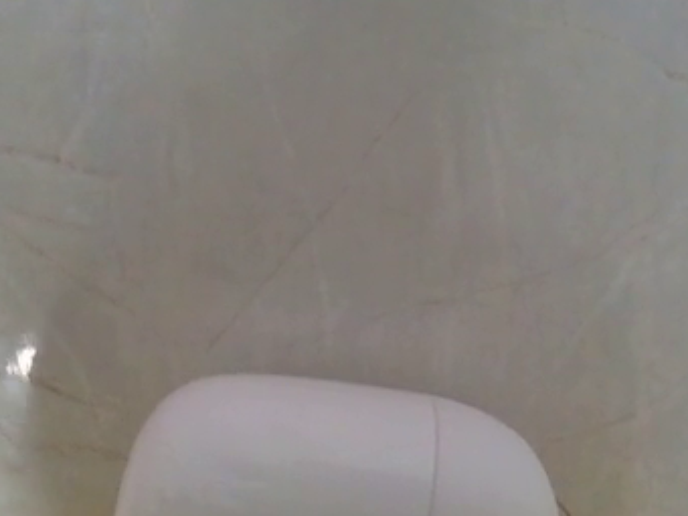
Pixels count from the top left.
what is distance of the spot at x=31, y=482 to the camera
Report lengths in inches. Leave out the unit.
3.6
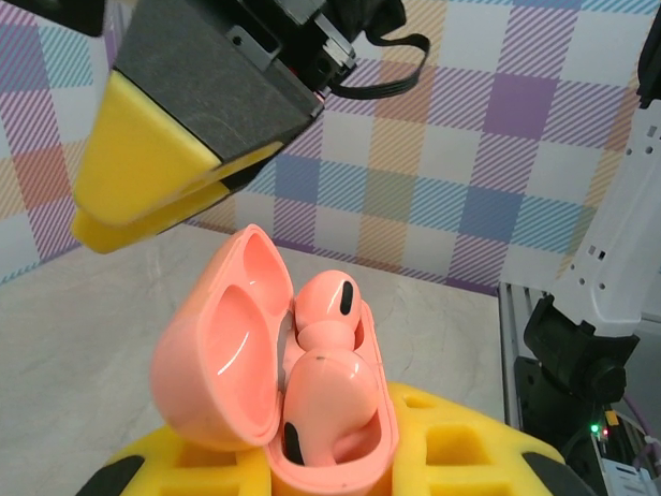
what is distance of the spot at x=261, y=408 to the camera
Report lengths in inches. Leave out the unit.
2.4
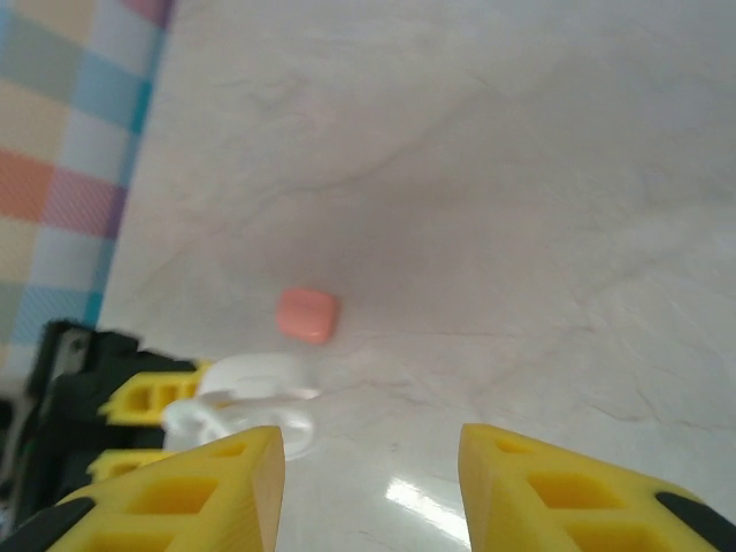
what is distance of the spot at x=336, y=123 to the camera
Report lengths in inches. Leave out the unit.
16.4
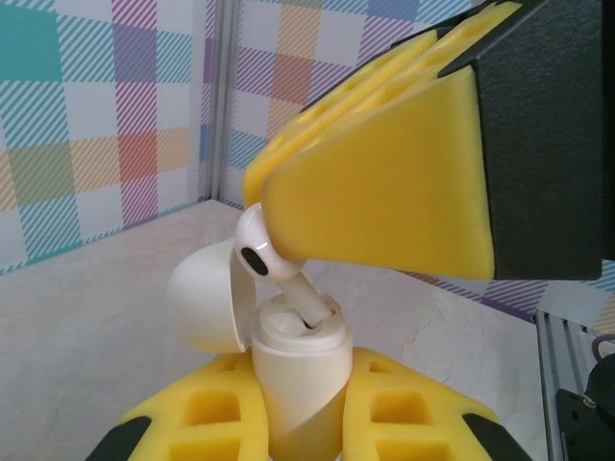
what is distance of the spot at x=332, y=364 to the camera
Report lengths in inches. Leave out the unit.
2.7
